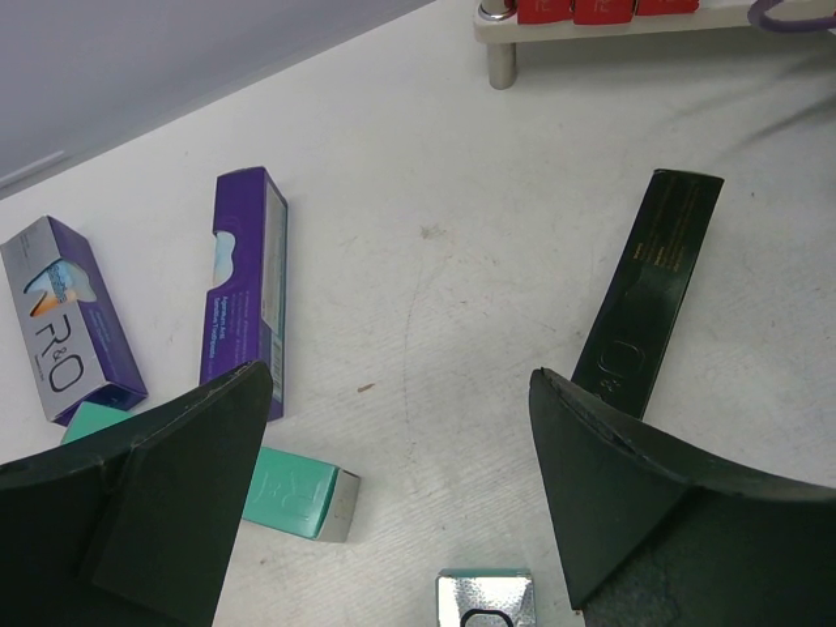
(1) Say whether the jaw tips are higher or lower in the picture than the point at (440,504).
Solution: higher
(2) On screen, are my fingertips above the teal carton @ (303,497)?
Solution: yes
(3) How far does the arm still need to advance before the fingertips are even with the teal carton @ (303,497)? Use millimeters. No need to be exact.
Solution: 18
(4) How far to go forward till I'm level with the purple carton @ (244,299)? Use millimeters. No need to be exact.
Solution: 142
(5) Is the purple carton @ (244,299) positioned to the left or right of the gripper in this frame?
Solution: left
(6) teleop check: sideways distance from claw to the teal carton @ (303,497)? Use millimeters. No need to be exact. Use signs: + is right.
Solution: -55
